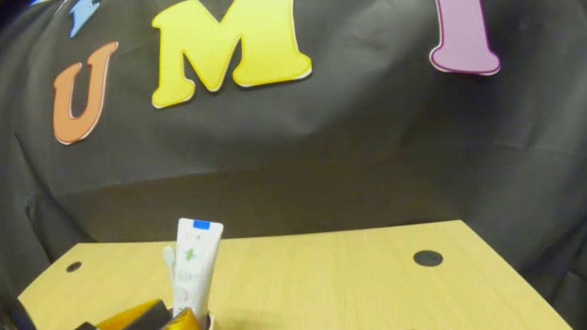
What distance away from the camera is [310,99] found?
1.622 feet

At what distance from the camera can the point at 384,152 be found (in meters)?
0.496

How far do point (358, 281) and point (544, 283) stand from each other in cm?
60.6

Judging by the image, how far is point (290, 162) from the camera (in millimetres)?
527

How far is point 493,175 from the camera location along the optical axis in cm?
45.6

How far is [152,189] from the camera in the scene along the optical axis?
1.893 ft

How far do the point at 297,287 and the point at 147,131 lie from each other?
500 millimetres

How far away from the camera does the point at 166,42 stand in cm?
52.5

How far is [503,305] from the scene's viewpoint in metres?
0.238

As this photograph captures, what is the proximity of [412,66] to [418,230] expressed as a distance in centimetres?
37.5

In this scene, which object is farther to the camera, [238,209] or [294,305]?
[238,209]

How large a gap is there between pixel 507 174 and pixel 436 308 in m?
0.373

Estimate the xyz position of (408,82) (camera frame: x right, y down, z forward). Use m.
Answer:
(0.198, -0.182, 0.448)

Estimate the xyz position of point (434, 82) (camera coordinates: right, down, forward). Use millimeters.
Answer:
(247, -187, 436)

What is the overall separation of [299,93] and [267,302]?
1.336 ft

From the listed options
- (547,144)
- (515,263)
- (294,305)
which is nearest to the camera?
(294,305)

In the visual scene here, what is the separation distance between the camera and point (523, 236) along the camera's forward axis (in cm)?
44.6

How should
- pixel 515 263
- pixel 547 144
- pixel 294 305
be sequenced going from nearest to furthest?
pixel 294 305, pixel 547 144, pixel 515 263

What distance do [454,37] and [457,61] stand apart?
5.6 centimetres

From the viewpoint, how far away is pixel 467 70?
15.91 inches

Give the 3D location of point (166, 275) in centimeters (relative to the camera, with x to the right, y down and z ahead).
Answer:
(-26.5, 22.8, 45.8)

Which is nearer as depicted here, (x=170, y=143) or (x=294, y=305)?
(x=294, y=305)

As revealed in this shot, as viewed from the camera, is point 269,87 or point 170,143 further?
point 170,143
